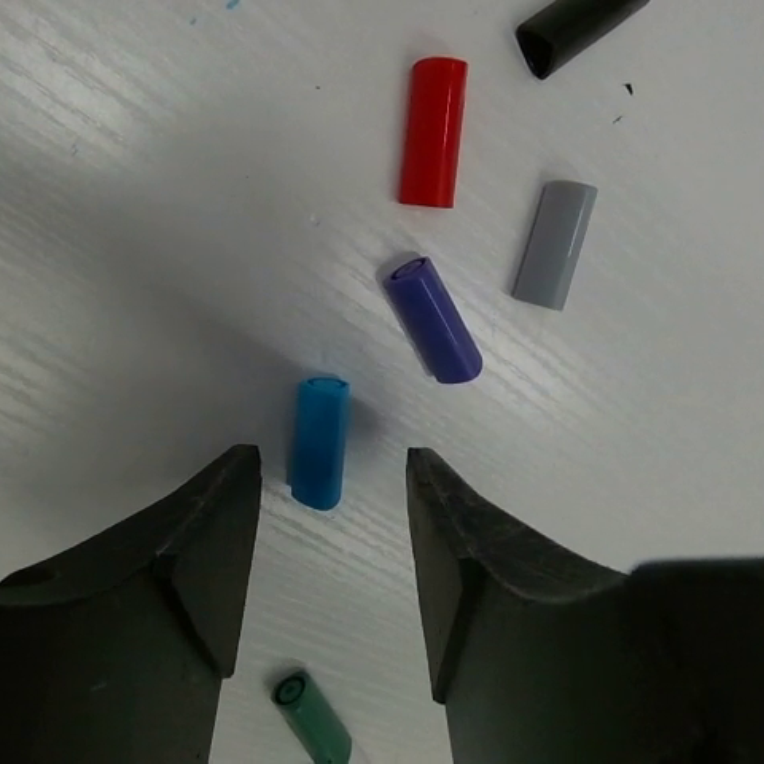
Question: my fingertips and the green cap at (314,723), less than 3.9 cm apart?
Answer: nope

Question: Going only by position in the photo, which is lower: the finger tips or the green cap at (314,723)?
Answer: The green cap at (314,723) is lower in the photo.

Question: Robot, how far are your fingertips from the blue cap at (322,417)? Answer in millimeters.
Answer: Estimated at 11 mm.

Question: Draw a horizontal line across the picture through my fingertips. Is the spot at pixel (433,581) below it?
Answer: Yep.

